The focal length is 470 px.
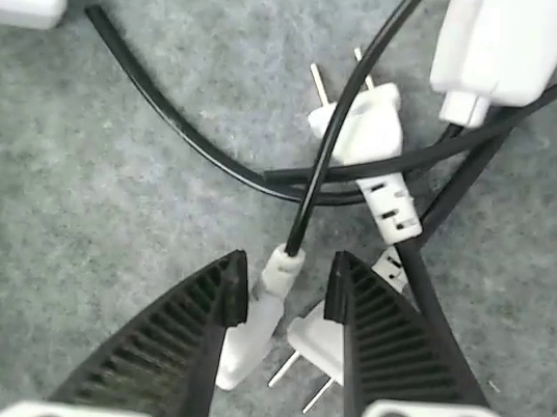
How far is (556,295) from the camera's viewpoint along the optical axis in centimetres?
13.4

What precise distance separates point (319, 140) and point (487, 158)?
4.6 centimetres

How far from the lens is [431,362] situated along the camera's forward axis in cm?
8.9

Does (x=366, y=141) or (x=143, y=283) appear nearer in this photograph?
(x=366, y=141)

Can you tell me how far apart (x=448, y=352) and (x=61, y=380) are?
4.61 inches

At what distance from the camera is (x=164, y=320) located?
9.9cm

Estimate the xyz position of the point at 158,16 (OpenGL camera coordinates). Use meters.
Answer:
(-0.034, 0.054, -0.131)

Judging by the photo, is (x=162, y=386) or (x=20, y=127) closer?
(x=162, y=386)

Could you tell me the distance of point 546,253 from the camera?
0.436ft

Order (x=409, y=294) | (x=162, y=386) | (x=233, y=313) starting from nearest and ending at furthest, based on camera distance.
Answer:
(x=162, y=386), (x=233, y=313), (x=409, y=294)

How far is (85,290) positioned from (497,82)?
0.12 meters

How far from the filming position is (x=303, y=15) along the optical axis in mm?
128

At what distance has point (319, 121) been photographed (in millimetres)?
119

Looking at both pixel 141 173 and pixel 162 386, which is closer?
pixel 162 386

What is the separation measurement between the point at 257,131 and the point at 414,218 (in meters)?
0.05

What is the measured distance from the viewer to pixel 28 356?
14.7 centimetres

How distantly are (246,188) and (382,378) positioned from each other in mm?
68

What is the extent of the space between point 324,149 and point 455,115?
3.4 cm

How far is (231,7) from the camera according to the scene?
0.424 ft

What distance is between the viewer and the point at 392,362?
0.09 m

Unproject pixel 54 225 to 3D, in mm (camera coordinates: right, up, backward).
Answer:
(-66, -5, -141)

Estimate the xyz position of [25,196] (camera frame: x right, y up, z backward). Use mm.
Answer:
(-75, 4, -140)

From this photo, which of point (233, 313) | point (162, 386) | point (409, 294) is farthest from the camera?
point (409, 294)
